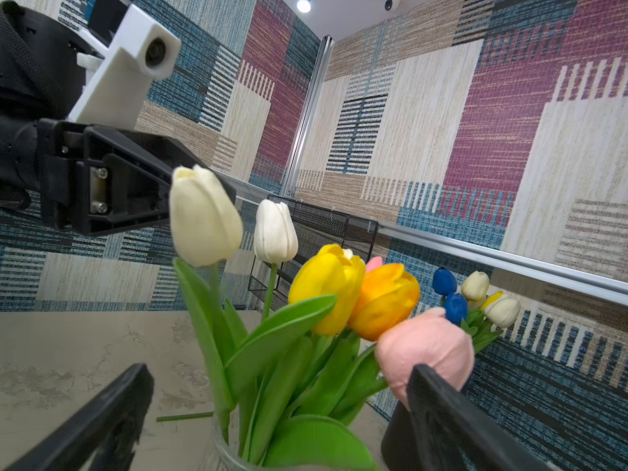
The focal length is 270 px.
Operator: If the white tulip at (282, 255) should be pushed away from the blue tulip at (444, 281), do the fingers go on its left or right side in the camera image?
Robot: right
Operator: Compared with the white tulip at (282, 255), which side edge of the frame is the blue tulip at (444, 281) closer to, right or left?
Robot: right
